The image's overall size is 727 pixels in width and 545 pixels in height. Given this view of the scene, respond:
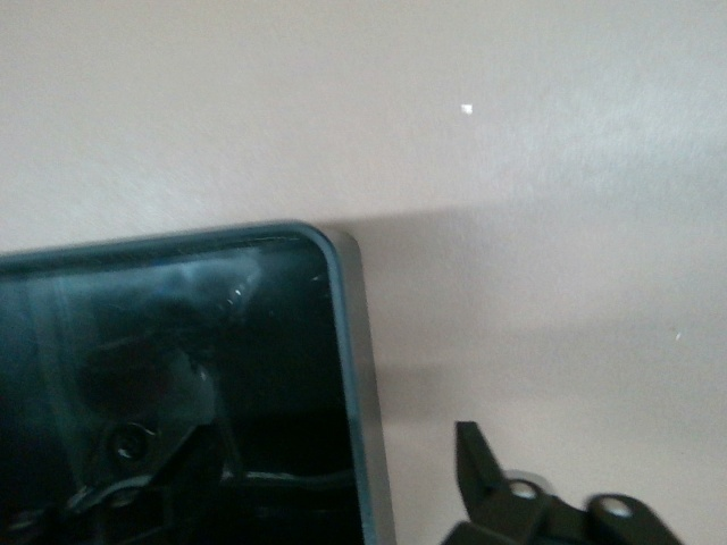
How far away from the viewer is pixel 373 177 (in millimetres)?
222

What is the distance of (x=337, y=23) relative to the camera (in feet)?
0.696

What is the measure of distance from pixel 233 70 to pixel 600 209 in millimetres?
194

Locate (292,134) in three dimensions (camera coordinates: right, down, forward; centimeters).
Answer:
(-3.8, -7.1, 22.4)

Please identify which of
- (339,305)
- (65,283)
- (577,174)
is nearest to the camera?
(339,305)

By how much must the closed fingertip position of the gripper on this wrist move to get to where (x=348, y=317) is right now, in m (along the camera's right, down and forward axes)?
(0.004, -0.043, 0.002)

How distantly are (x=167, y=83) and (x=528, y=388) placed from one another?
24.7 cm

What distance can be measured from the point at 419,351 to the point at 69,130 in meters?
0.225

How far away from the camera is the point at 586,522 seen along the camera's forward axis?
9.9 centimetres

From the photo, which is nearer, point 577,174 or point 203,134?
point 577,174

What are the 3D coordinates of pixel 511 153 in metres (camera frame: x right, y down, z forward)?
(0.070, -0.058, 0.211)

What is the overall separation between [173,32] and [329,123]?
94 millimetres

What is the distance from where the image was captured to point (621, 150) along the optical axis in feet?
0.669

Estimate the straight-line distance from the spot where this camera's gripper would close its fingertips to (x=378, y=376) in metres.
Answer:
0.076

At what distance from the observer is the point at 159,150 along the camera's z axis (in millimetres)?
233

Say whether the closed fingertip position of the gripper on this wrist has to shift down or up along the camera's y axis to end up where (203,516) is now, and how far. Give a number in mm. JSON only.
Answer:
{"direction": "down", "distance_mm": 74}

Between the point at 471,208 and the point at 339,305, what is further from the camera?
the point at 471,208

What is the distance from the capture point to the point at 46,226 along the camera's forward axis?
24.8 centimetres

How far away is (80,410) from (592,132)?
0.303 meters

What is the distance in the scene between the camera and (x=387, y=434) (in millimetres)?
242

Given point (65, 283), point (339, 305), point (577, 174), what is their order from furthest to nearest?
point (65, 283), point (577, 174), point (339, 305)

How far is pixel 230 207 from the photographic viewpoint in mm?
234

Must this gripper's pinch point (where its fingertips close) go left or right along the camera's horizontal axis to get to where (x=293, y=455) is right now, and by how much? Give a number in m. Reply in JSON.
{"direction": "left", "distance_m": 0.028}

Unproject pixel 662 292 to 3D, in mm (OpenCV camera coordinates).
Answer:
(144, 9, 212)

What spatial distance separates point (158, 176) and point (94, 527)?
182 mm

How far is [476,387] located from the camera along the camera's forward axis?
0.232 meters
